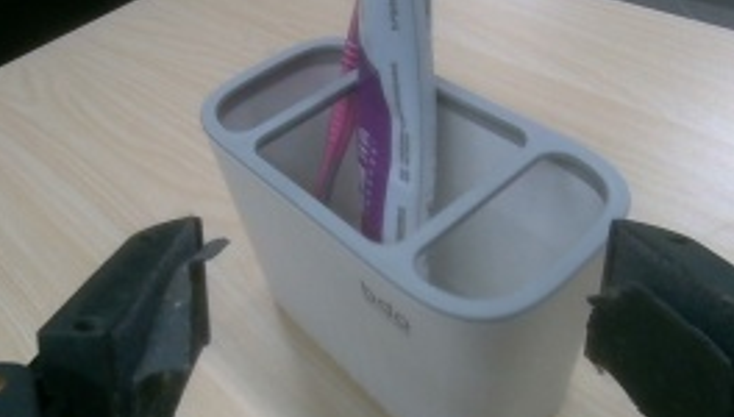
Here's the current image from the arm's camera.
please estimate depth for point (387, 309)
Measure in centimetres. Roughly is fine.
I'd say 18 cm.

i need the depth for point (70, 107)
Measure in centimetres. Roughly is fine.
Looks like 44 cm.

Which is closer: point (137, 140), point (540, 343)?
Point (540, 343) is closer.

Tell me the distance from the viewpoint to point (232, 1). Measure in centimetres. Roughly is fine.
Somewhere near 54 cm.

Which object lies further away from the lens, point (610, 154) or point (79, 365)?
Point (610, 154) is deeper.

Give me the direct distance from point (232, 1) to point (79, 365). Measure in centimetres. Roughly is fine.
Close to 52 cm.

